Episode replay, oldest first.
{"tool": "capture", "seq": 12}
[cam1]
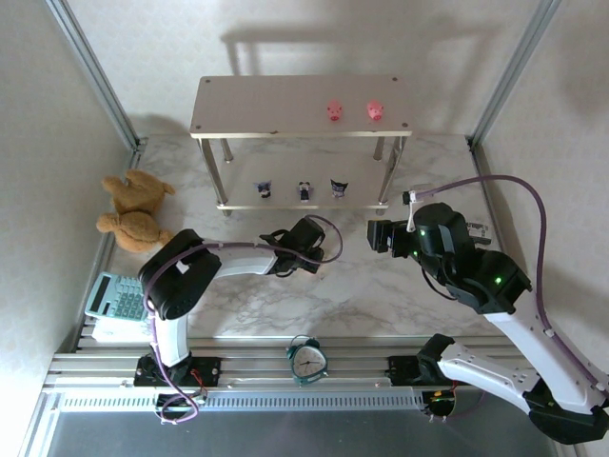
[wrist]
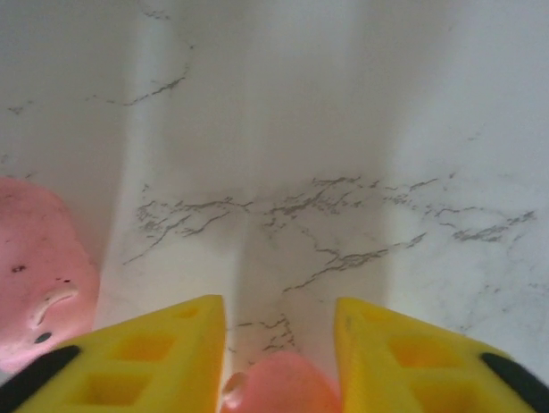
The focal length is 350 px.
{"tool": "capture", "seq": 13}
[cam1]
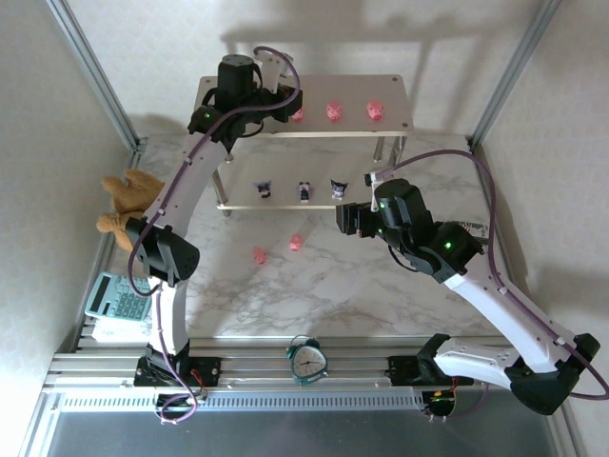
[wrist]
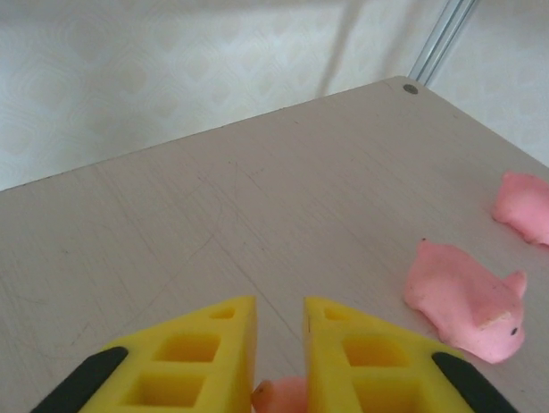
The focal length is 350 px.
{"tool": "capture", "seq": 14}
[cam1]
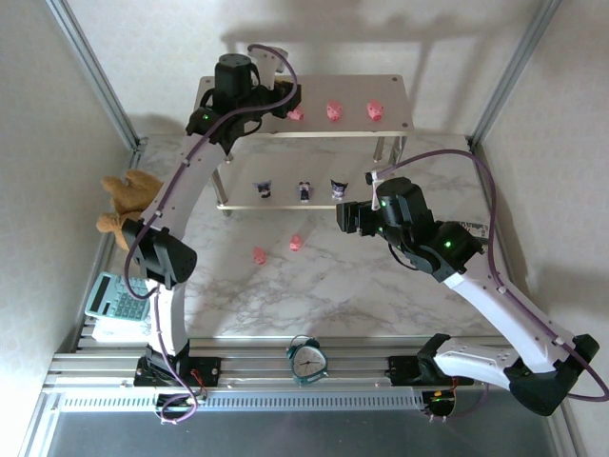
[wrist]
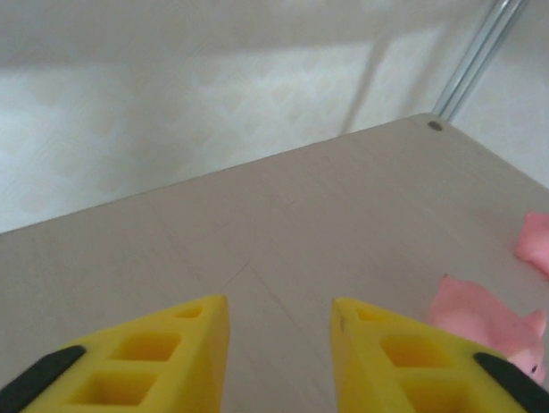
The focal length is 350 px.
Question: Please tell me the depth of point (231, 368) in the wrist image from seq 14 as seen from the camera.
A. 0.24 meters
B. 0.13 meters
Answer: B. 0.13 meters

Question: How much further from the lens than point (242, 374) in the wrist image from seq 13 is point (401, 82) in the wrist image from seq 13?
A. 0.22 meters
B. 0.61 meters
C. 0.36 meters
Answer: A. 0.22 meters

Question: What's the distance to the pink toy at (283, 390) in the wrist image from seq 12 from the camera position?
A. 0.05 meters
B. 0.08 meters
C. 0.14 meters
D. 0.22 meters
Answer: B. 0.08 meters

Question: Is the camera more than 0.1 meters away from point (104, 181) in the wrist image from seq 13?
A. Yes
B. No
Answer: A. Yes

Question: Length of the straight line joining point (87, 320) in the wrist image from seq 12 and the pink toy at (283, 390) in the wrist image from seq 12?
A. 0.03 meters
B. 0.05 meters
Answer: B. 0.05 meters

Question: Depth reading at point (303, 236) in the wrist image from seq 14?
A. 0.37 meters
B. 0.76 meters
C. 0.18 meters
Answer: C. 0.18 meters

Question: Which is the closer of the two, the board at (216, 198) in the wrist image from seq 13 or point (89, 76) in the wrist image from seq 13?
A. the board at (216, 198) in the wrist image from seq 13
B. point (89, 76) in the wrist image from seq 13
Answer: A. the board at (216, 198) in the wrist image from seq 13

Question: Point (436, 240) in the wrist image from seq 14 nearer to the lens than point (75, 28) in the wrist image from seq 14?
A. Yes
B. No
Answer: A. Yes

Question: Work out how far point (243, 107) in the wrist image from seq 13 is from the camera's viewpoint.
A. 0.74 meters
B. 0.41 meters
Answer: B. 0.41 meters

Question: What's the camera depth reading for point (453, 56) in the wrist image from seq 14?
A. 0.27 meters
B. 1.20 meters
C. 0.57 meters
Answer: C. 0.57 meters

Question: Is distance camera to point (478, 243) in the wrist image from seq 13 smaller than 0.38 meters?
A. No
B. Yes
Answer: B. Yes

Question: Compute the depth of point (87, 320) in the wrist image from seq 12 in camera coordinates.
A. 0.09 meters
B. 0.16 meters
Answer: A. 0.09 meters

